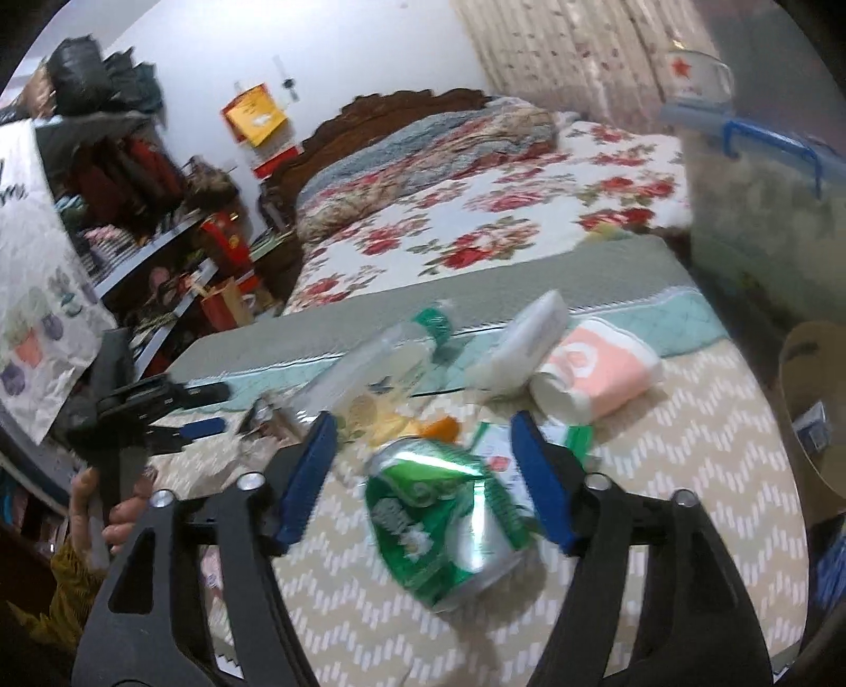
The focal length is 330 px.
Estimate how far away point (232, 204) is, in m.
1.914
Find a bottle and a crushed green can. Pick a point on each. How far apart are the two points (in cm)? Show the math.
Bottle: pixel (380, 373), depth ~ 26.4 cm
Crushed green can: pixel (450, 530), depth ~ 14.7 cm
Difference in the image plane ~ 8.6 cm
Depth difference = 26.4 - 14.7 = 11.7 cm
Distance = sqrt(difference in the image plane**2 + depth difference**2) = sqrt(8.6**2 + 11.7**2) = 14.5 cm
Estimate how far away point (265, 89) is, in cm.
156.2
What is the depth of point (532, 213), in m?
0.714
